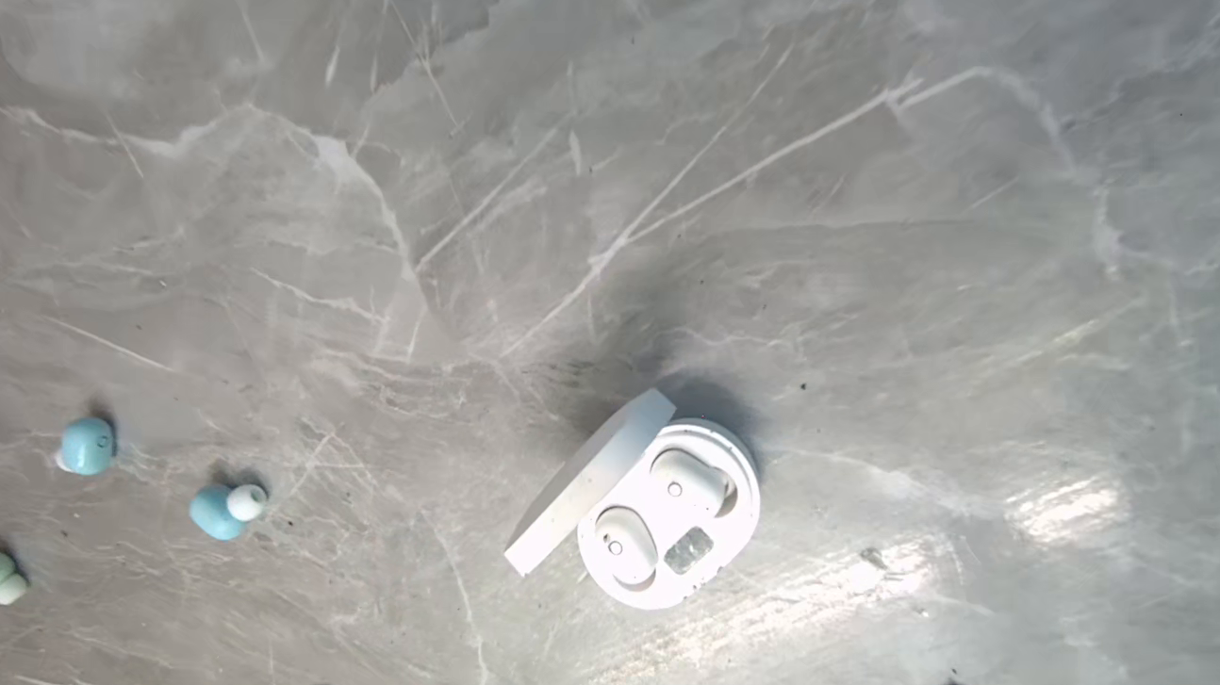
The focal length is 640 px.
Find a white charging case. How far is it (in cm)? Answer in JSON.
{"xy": [666, 525], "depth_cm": 17.7}
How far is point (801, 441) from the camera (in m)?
0.187
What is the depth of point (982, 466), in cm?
17.5
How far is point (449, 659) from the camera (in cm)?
23.4
